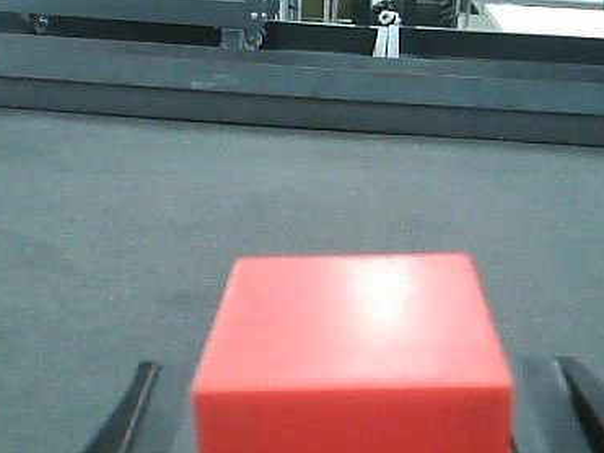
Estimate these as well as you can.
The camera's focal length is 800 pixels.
whats closer to the camera pixel (428,357) or pixel (70,204)

Pixel (428,357).

whats closer to the camera the magnetic block at (350,432) or pixel (500,140)

The magnetic block at (350,432).

whats closer to the camera pixel (176,137) or pixel (319,282)

Pixel (319,282).

whats closer to the camera pixel (51,300) or pixel (67,237)

Pixel (51,300).

